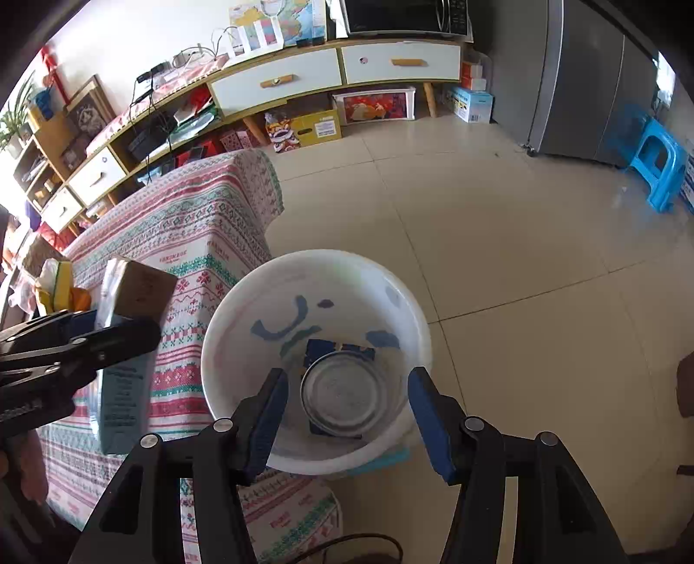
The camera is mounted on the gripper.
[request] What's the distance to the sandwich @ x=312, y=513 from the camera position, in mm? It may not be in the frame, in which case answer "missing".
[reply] missing
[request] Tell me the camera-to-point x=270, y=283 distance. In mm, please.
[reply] 253 millimeters.
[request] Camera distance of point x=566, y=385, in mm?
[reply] 410 millimeters.
